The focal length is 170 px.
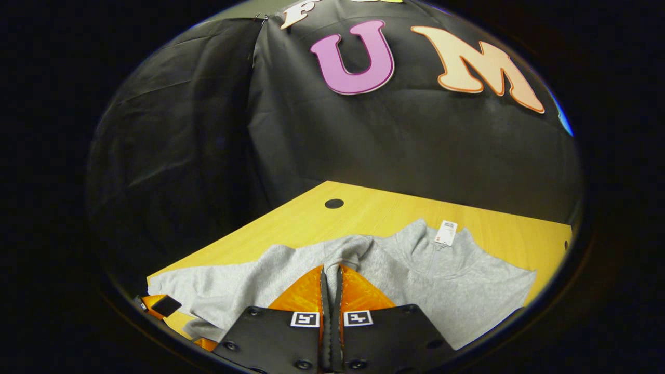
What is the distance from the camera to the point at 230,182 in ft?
2.548

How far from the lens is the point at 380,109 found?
409 millimetres

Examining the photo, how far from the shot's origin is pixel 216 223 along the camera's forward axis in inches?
30.47

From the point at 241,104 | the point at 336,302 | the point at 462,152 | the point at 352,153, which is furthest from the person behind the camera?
the point at 241,104

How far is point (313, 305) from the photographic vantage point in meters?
0.072

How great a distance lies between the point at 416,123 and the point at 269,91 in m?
0.642

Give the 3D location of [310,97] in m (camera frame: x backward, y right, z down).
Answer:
(-0.514, -0.084, -0.390)

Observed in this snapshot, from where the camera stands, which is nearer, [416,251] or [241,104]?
[416,251]

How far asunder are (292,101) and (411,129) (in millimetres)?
474

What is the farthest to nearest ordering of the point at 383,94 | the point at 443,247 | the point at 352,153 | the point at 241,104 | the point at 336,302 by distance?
the point at 241,104 → the point at 352,153 → the point at 383,94 → the point at 443,247 → the point at 336,302

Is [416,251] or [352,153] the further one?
[352,153]

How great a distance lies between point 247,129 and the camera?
0.747 meters

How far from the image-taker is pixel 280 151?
73.9 cm

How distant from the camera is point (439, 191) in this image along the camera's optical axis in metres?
0.419

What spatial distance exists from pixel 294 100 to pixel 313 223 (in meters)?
0.536

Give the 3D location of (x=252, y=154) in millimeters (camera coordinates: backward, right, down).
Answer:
(-823, -445, -231)

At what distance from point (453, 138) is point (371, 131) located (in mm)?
242

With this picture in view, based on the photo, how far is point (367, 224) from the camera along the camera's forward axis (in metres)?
0.387

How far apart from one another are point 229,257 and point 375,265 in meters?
0.309

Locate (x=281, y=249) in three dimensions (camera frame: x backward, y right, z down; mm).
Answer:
(-290, -98, 126)

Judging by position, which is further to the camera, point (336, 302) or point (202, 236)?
point (202, 236)

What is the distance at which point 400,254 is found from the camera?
0.253 meters

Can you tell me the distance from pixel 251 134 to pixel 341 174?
58.0cm
